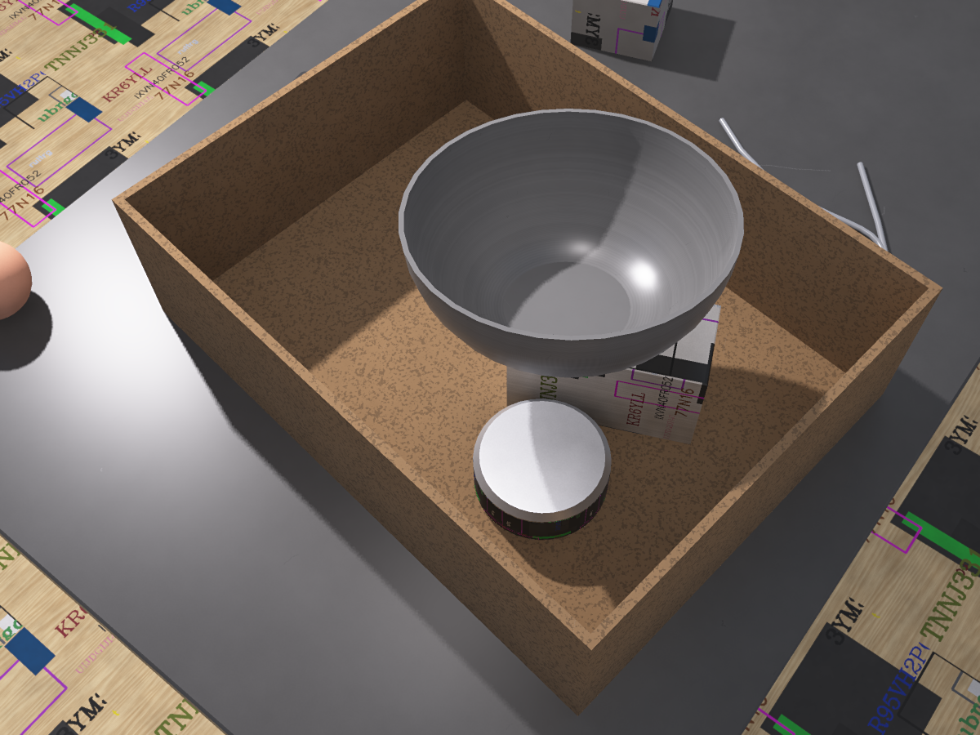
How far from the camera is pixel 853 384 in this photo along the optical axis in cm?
60.8

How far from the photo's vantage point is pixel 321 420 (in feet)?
2.083

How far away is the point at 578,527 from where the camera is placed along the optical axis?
0.674 meters

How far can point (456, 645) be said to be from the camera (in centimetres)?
64.7

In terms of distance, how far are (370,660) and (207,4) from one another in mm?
1938

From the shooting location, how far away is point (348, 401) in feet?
2.407

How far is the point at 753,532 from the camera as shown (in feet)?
2.241

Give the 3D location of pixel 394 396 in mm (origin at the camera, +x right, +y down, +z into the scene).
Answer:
(-64, 19, 735)

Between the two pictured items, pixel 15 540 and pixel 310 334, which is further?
pixel 310 334

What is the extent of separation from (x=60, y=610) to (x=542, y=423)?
3.778 feet

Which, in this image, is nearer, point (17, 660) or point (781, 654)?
point (781, 654)

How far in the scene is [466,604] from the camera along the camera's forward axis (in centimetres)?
65.4

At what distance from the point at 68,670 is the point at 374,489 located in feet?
3.570

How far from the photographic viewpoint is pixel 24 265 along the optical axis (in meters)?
0.757

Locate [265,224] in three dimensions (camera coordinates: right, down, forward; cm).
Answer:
(-16.3, -10.3, 79.3)

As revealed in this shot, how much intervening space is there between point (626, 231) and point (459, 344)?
0.471 feet

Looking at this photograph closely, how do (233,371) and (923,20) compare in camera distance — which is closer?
(233,371)
